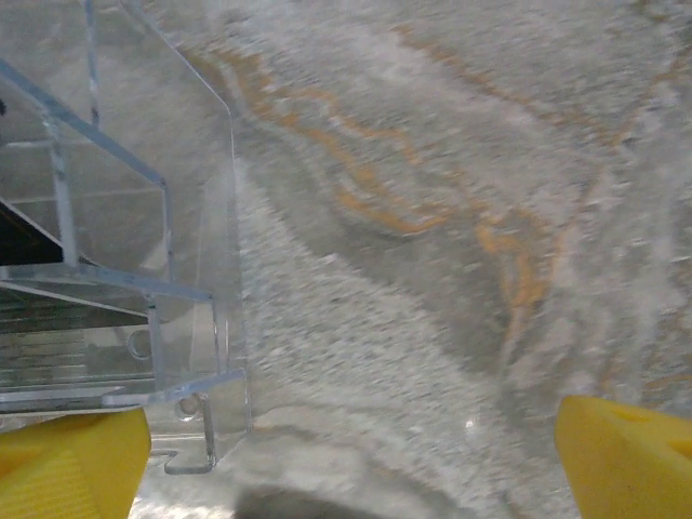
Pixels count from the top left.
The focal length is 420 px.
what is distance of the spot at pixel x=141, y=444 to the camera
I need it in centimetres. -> Maybe 9.2cm.
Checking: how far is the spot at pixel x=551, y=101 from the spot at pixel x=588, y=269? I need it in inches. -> My estimate is 2.0in.
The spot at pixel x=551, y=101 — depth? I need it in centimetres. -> 12.6cm from the camera.
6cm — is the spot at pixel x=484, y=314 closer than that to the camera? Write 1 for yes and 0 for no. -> 0
